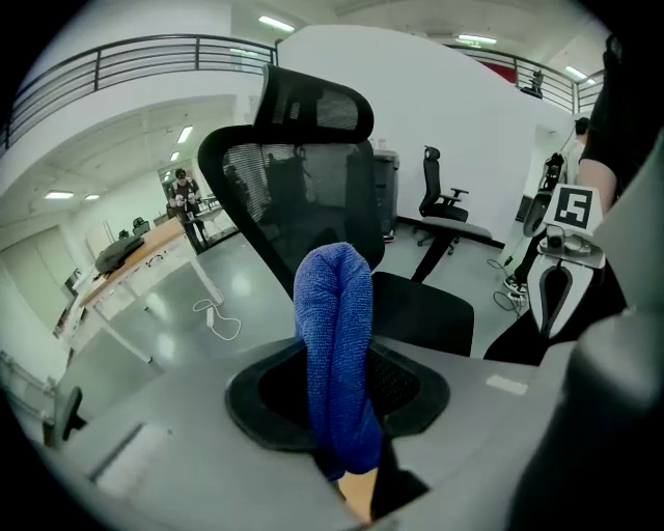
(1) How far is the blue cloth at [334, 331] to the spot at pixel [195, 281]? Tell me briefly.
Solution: Around 226.2 centimetres, point to point.
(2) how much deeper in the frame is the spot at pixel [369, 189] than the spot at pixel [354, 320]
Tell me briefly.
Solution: Close to 42.0 centimetres.
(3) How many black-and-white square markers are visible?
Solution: One
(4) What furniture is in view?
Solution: Office chairs, tables, a dark cabinet
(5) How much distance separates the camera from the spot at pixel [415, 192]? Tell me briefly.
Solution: About 197.8 centimetres from the camera.
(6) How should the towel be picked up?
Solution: Pinch a fold and lift gently
